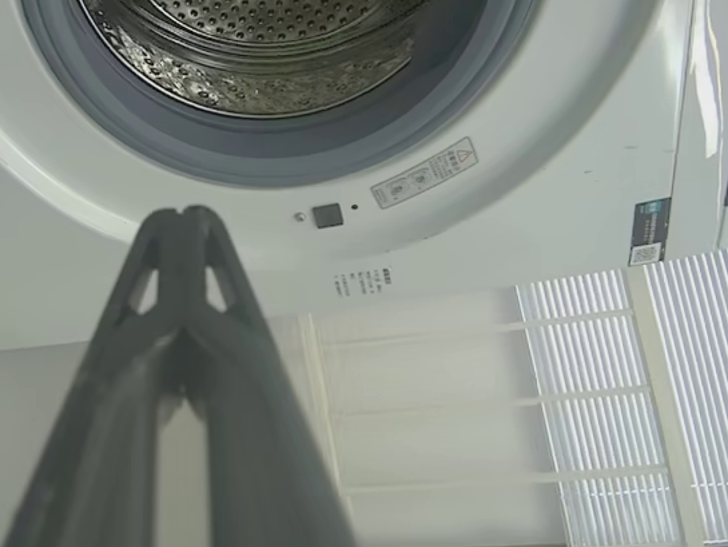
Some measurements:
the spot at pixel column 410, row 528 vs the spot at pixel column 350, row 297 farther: spot at pixel column 410, row 528
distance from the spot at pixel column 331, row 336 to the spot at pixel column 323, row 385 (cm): 16
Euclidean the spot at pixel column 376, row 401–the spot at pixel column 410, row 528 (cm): 39
